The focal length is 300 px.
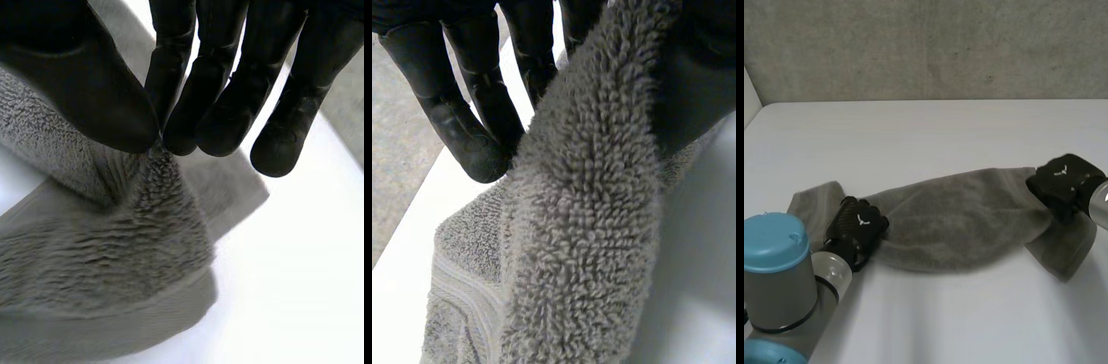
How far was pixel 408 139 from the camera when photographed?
0.63m

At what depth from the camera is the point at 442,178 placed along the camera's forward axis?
0.58 metres

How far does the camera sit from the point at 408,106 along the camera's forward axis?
24.64 inches

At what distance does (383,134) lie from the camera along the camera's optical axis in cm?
61.0

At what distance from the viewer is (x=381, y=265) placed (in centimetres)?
59.9

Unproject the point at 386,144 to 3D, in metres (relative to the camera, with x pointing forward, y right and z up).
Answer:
(0.613, -0.336, 0.075)

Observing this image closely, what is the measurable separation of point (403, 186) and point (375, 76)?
0.22 metres

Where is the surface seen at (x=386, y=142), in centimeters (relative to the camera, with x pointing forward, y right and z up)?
(61.4, -33.5, 8.0)

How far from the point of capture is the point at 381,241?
626mm

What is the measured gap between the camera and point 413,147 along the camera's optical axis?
25.20 inches

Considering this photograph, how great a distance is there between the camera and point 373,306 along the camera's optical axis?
0.53 m

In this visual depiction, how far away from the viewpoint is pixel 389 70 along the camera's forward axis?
60.3 centimetres

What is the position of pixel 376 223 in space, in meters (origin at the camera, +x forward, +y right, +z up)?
(0.619, -0.360, -0.084)
